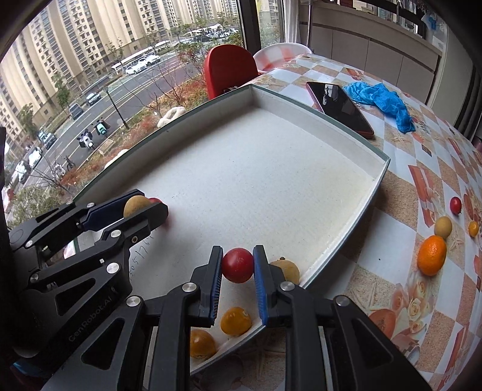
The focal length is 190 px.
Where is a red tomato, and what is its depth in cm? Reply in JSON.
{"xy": [238, 261], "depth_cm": 10.5}
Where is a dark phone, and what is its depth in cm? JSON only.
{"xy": [332, 101], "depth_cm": 23.7}
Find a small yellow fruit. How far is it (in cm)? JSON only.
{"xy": [290, 269], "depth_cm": 11.7}
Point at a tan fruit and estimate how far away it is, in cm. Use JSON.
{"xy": [136, 202], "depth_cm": 12.2}
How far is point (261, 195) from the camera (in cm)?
16.8
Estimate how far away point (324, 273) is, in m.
0.128
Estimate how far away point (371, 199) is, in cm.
11.7
